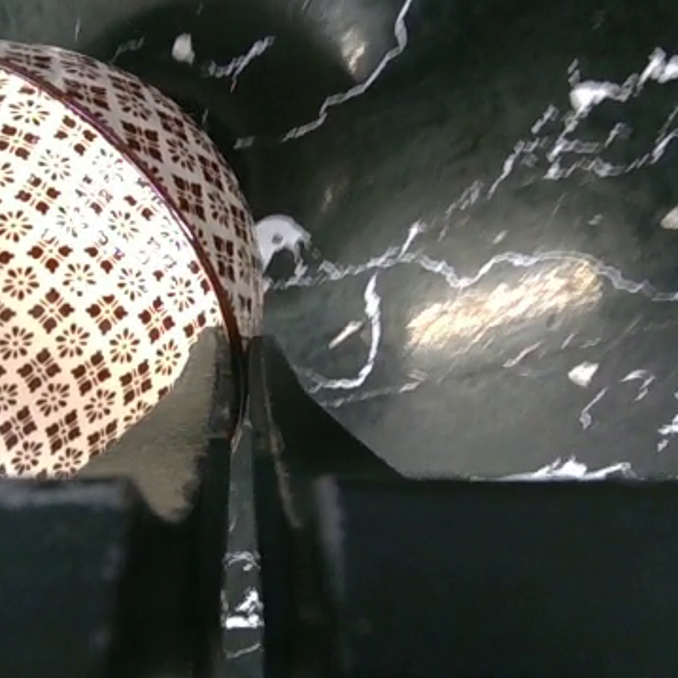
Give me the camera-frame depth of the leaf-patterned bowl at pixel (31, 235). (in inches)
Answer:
roughly 8.0 in
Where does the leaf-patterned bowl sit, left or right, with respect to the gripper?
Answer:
left
